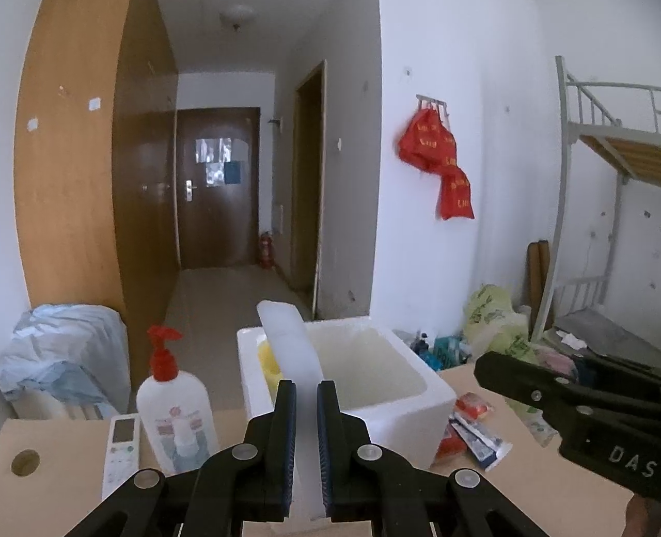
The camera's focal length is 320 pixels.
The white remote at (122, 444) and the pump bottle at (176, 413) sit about 15 cm from each other.
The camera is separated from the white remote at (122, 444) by 30 cm.
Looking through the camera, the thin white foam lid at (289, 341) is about 14 cm away.
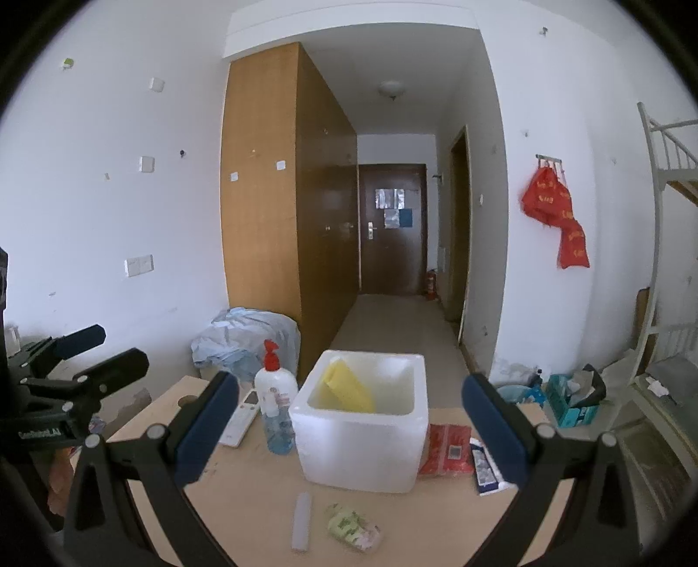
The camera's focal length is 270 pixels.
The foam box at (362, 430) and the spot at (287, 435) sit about 20 cm from each other.
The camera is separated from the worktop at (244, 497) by 31 cm.
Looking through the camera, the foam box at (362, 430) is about 29 cm away.
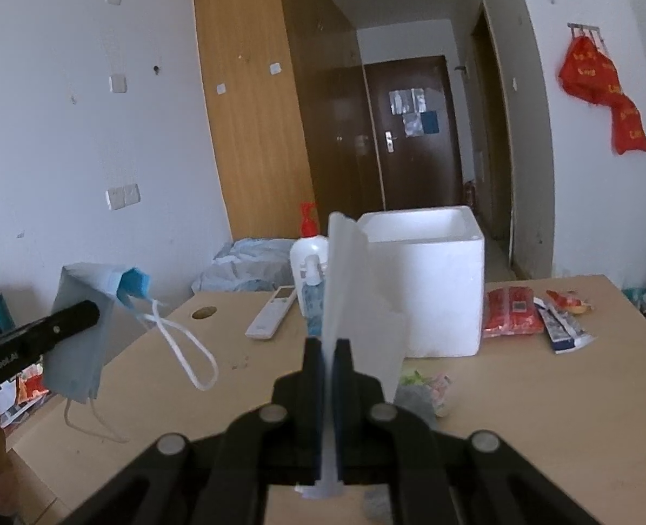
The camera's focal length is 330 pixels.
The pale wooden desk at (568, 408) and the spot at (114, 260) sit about 149 cm from each other.
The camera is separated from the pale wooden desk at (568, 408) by 26 cm.
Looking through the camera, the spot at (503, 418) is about 29 cm away.
